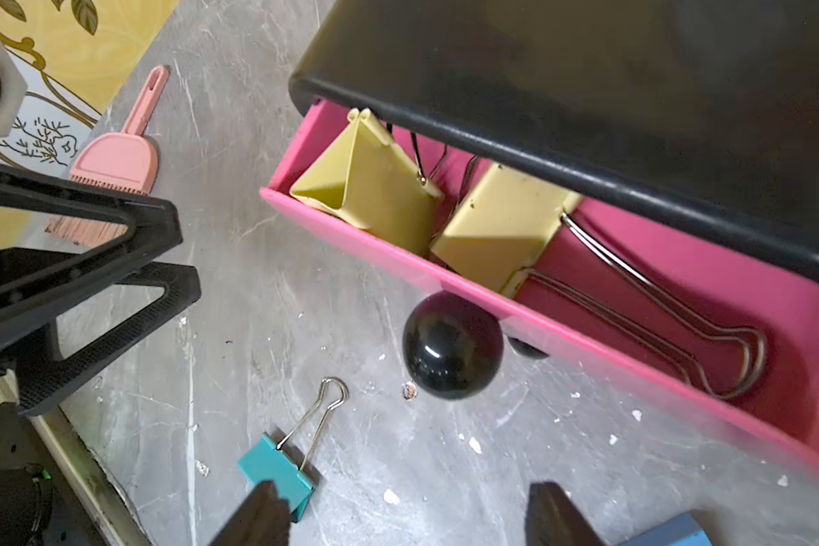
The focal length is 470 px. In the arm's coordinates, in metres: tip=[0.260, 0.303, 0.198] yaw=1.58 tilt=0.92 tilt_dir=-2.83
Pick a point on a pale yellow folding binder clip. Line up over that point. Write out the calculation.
Pale yellow folding binder clip: pixel (363, 185)
Spot straight below the gripper: (525, 475)
Error right in the picture ≈ -0.018 m
Error up in the picture ≈ 0.080 m
Picture right, in the arm's axes = (cos(yaw), sin(yaw)) = (cos(1.58), sin(1.58)) = (-0.009, 1.000)
Picture up, in the arm's axes = (-sin(yaw), cos(yaw)) = (-1.000, -0.009)
Move = error right × picture right + error up × picture up = -0.018 × (-0.009, 1.000) + 0.080 × (-1.000, -0.009) = (-0.080, -0.019) m
Target = tip + move = (0.260, 0.303) + (-0.080, -0.019) = (0.180, 0.284) m
Length of the move = √((-0.080)² + (-0.019)²) = 0.082 m
Lined up before moving (within 0.02 m)? 0.082 ≥ 0.02, so no
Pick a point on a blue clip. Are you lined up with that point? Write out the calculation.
Blue clip: pixel (267, 464)
Spot straight below the gripper: (525, 475)
Error right in the picture ≈ -0.162 m
Error up in the picture ≈ 0.001 m
Picture right, in the arm's axes = (cos(yaw), sin(yaw)) = (cos(1.58), sin(1.58)) = (-0.009, 1.000)
Picture up, in the arm's axes = (-sin(yaw), cos(yaw)) = (-1.000, -0.009)
Move = error right × picture right + error up × picture up = -0.162 × (-0.009, 1.000) + 0.001 × (-1.000, -0.009) = (0.000, -0.162) m
Target = tip + move = (0.260, 0.303) + (0.000, -0.162) = (0.260, 0.141) m
Length of the move = √(0.000² + (-0.162)²) = 0.162 m
Lined up (within 0.02 m)? 0.162 ≥ 0.02, so no
